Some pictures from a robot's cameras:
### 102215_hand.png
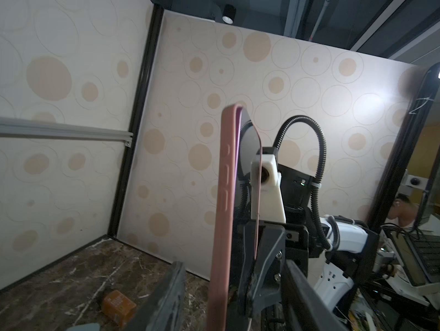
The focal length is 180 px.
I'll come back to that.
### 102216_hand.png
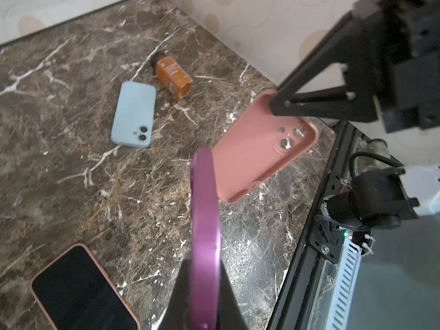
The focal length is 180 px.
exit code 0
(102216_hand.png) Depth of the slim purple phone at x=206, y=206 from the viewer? 5.6 centimeters.
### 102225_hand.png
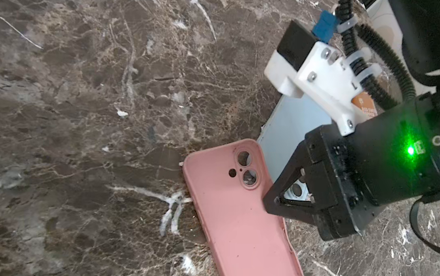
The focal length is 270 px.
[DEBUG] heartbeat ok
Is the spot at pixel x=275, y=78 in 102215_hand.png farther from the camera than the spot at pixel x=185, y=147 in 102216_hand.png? Yes.
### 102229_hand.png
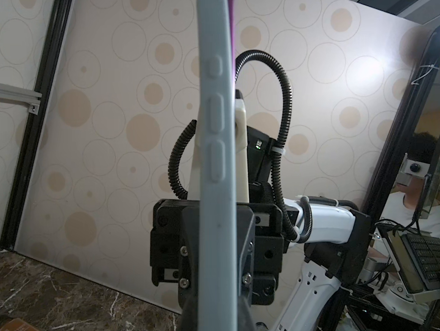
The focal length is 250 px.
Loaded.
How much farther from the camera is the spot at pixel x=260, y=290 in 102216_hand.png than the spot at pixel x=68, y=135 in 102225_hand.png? 11.7 centimeters.
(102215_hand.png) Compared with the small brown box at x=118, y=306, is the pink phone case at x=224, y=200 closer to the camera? Yes.
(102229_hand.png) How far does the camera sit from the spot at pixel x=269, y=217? 20.5 centimeters.
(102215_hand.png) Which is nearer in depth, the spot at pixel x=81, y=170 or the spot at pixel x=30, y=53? The spot at pixel x=30, y=53.
